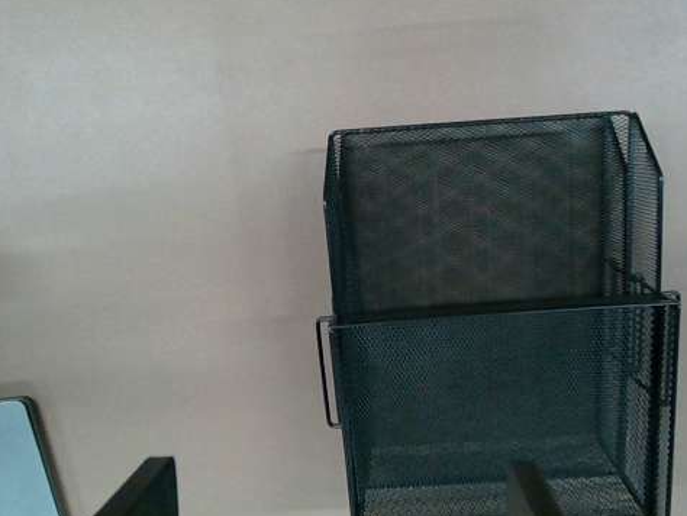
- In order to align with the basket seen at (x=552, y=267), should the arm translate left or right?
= right
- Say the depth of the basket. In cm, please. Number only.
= 53.7
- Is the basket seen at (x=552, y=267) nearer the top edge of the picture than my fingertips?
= yes
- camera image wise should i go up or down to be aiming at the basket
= up
